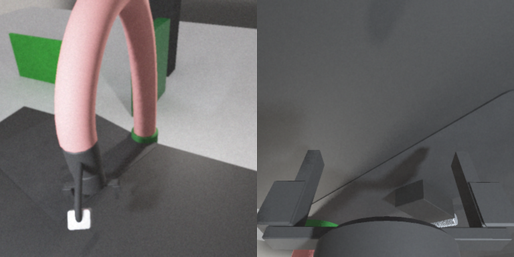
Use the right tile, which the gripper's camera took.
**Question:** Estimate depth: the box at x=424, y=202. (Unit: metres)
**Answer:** Approximately 0.211 metres.

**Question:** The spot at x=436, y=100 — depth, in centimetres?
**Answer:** Approximately 14.4 centimetres.

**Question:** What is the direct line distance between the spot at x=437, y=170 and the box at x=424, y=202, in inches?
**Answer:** Approximately 1.5 inches.

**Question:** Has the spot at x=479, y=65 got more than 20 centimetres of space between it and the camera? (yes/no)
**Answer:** No.

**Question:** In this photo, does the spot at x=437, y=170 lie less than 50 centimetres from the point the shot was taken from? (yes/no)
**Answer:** Yes.

